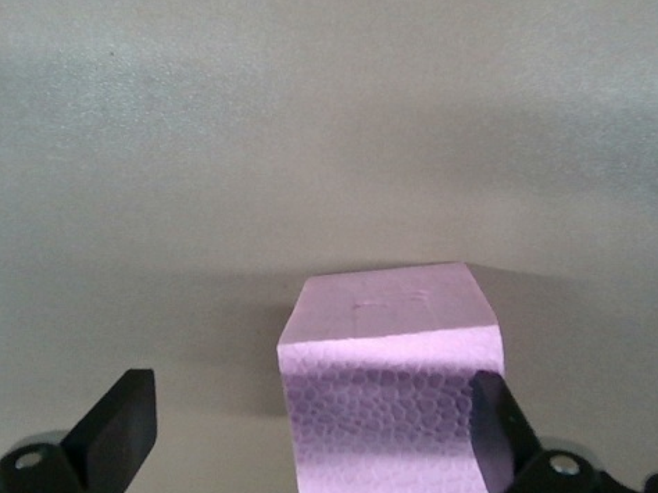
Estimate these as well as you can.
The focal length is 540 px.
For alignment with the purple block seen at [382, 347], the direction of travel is right.
